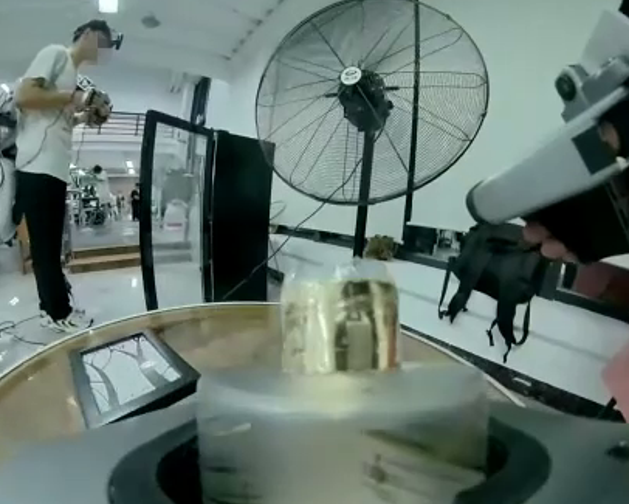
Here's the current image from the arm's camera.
Is pixel column 154, row 405 more in the foreground than pixel column 182, row 258?
(a) Yes
(b) No
Answer: (a) Yes
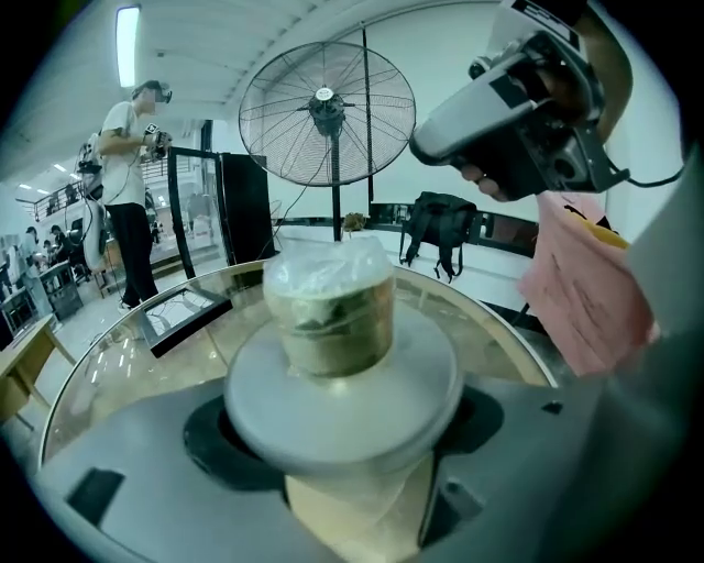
Is pixel column 442, row 138 more in the foreground than pixel column 330, row 236?
(a) Yes
(b) No
Answer: (a) Yes
